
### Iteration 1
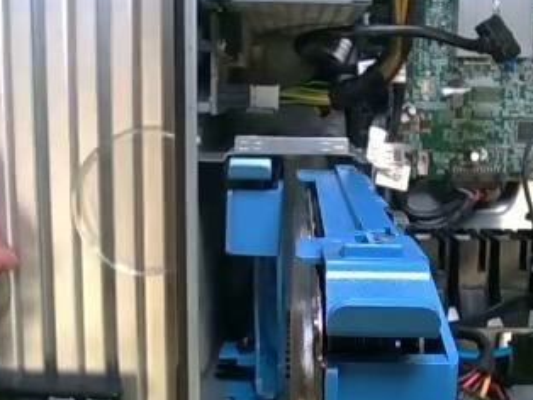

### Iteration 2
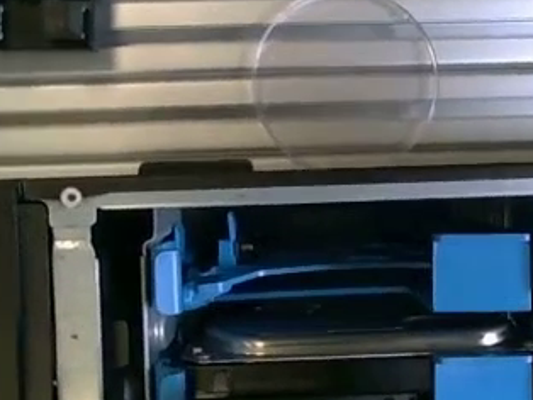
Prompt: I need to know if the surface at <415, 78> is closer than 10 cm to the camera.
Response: no

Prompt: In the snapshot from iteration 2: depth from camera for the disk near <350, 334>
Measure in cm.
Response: 18.4 cm

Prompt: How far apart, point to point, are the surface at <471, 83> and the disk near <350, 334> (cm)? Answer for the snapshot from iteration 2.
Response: 19.7 cm

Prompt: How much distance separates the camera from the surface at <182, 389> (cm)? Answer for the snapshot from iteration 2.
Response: 17.4 cm

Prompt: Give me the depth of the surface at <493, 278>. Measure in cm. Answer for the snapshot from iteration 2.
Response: 17.4 cm

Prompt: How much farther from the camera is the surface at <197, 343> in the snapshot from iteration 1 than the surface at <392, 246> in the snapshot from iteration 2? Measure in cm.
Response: 4.5 cm

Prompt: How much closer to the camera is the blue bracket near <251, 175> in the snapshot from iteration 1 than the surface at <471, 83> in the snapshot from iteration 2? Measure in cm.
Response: 7.5 cm

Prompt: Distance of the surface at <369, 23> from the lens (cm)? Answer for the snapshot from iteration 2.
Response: 33.6 cm

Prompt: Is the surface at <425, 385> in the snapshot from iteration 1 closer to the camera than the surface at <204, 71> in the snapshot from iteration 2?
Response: yes

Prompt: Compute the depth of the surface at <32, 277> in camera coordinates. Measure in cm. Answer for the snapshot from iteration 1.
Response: 44.5 cm

